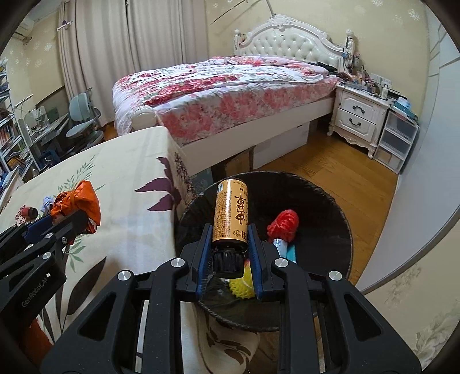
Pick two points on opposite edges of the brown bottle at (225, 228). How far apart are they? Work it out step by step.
Real size ≈ 2.2 cm
Edge pixels: (213, 228), (247, 228)
Apparent size = 247 − 213 = 34 px
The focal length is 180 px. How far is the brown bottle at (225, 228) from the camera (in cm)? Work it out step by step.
Distance = focal length × real size / apparent size = 180 × 2.2 / 34 = 11.6 cm
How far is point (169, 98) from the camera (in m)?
0.611
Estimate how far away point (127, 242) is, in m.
0.165
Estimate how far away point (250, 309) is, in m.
0.201
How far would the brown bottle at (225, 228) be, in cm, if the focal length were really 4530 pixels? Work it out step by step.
Distance = focal length × real size / apparent size = 4530 × 2.2 / 34 = 293.1 cm
